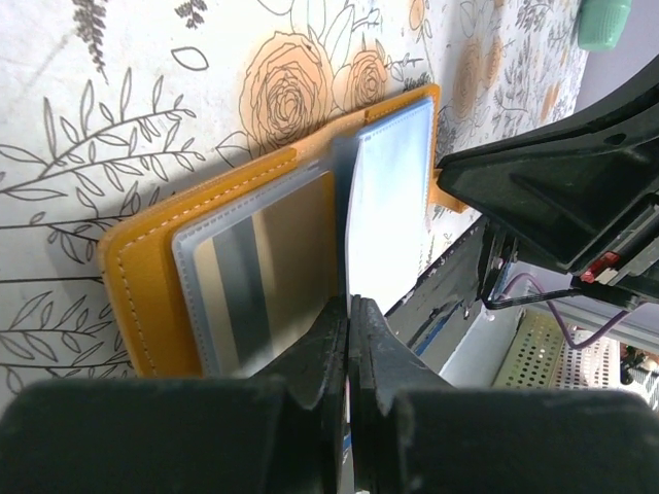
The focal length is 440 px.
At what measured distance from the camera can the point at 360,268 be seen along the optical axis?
0.577 feet

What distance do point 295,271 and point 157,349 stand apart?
0.158 ft

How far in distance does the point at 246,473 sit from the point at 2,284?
0.072 metres

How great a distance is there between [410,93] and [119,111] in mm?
118

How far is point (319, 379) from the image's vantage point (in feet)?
0.256

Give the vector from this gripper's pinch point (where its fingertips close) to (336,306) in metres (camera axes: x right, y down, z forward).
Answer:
(-0.005, -0.003, -0.020)

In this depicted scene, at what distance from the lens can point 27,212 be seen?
7.9 cm

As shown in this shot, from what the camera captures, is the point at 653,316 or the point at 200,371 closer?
the point at 200,371

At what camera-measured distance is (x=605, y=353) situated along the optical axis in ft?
2.509

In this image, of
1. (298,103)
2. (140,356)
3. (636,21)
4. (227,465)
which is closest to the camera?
(227,465)

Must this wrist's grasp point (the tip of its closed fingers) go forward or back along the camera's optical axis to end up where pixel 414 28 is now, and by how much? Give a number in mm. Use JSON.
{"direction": "forward", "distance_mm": 23}

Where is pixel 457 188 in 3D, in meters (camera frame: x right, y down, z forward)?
(0.065, -0.029, 0.220)

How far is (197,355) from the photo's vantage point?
4.38 inches

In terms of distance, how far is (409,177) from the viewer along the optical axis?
0.188 m

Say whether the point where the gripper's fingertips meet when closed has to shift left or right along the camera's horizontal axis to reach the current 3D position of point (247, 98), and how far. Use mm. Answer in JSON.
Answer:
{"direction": "left", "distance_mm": 28}

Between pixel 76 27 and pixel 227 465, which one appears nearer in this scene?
pixel 227 465

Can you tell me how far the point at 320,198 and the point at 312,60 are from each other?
0.040 metres

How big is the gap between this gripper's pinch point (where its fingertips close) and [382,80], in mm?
84

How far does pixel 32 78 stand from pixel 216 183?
0.039m

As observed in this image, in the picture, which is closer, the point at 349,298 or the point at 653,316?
the point at 349,298

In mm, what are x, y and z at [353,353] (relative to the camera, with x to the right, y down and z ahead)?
(5, 23, 93)

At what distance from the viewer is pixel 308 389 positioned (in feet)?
0.238

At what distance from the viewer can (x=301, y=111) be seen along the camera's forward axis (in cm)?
13.1

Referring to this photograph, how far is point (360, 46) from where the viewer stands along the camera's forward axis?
146 mm

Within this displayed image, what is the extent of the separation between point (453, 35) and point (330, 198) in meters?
0.117

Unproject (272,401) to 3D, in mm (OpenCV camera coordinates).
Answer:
(-4, 12, 33)

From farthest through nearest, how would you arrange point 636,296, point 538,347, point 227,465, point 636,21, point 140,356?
point 538,347, point 636,21, point 636,296, point 140,356, point 227,465
